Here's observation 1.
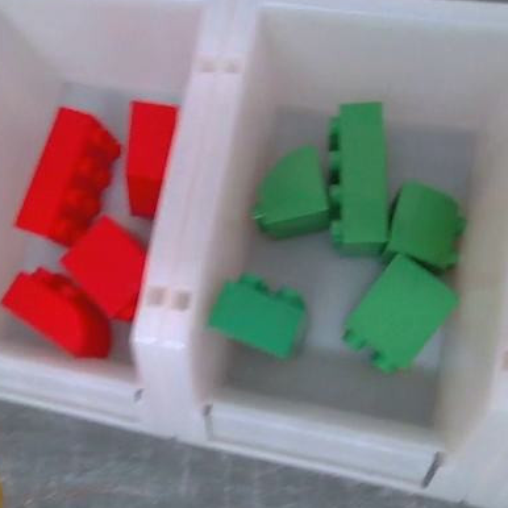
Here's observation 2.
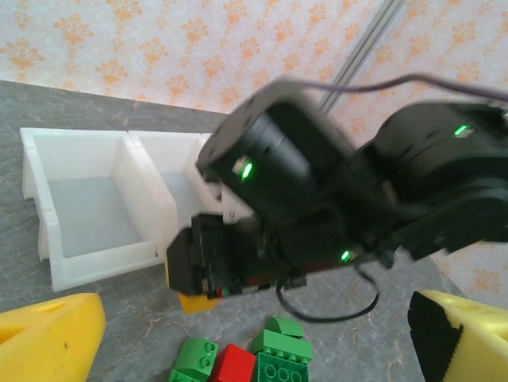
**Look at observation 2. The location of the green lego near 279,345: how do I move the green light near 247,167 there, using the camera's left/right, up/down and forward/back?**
1.3 inches right / 7.3 inches down / 7.4 inches forward.

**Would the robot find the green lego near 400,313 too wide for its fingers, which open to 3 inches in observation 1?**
Nope.

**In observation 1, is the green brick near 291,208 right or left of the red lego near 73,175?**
Right.

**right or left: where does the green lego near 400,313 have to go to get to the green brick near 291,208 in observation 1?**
Left.

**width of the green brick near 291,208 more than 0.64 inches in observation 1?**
Yep.

